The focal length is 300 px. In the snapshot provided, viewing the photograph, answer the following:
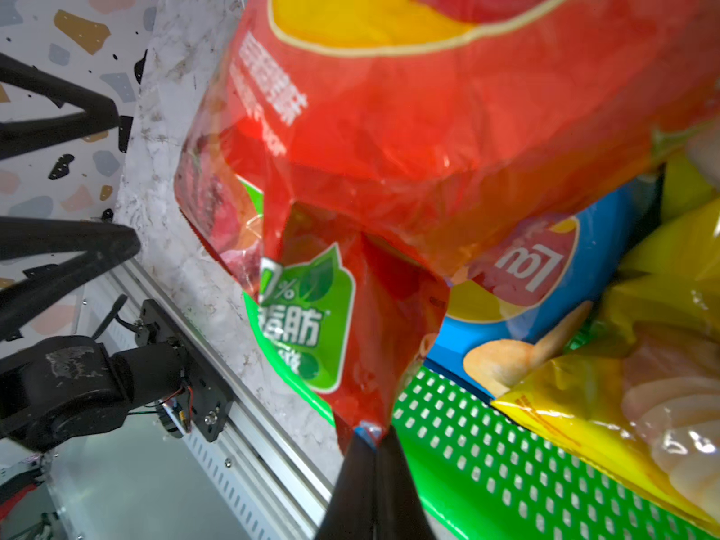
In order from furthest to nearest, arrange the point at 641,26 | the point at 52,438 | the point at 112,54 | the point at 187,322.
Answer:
the point at 112,54 > the point at 187,322 > the point at 52,438 > the point at 641,26

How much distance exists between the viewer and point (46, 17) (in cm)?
40.0

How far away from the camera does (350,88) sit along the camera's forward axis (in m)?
0.06

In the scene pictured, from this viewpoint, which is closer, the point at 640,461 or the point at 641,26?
the point at 641,26

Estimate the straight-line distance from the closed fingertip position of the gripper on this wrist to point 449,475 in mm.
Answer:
69

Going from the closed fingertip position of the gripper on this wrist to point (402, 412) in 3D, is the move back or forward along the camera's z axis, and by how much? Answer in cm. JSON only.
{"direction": "forward", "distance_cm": 6.4}

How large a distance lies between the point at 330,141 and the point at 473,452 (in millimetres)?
151

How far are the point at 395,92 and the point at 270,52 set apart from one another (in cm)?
3.1

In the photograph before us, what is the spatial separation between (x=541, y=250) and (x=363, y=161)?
9.9 cm

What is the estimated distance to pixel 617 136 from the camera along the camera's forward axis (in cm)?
5.8

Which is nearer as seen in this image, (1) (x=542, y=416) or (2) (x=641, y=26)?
(2) (x=641, y=26)

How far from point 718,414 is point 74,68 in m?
0.69

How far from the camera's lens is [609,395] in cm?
10.7

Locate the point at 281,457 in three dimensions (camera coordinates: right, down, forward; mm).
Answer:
(-82, 184, 323)

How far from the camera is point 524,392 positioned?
12.8cm

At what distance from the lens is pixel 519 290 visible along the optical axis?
132 mm

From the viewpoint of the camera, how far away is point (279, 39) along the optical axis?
0.07 meters

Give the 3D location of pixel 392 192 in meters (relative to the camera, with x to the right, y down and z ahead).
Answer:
(0.007, -0.016, 0.066)

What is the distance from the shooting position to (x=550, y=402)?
120 millimetres

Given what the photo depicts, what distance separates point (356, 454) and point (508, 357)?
0.09m

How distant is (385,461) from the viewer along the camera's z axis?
76 mm

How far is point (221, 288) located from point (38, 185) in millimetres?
356

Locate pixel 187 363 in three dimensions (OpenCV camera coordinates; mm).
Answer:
(-211, 108, 386)

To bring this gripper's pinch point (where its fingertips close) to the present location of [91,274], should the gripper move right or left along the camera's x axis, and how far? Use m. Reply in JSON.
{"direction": "left", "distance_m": 0.128}

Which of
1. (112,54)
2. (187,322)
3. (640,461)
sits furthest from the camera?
(112,54)

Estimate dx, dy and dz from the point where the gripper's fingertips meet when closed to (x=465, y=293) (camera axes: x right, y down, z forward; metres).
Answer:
(0.043, -0.040, 0.042)

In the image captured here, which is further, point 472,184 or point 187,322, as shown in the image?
point 187,322
